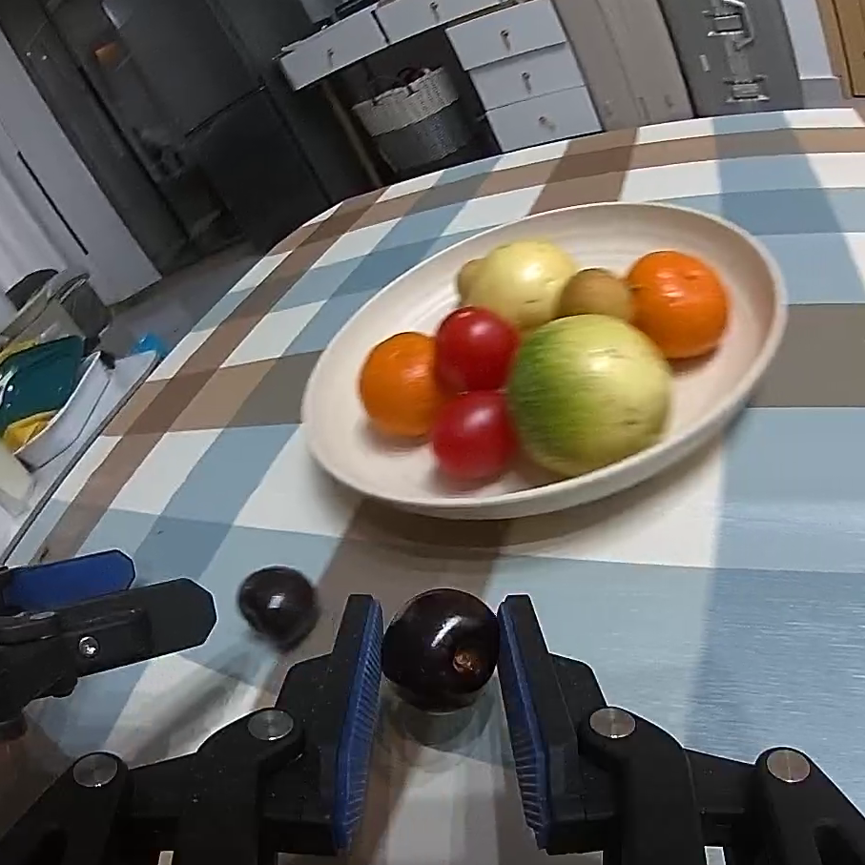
Imagine wiping the image blank with a sideways stroke beginning at the left border. Does the yellow-green round fruit at (597, 291) vanish ahead of the centre point?
Answer: no
Is the green fruit at (586, 394) closer to the right or left edge of the photo?
Answer: right
To move the green fruit at (586, 394) toward the middle of the image, do I slide it left or right?
Answer: left
Turning the photo upside down by spinning it 180 degrees, on which side would the yellow-green round fruit at (597, 291) appear, left or right?
Answer: left
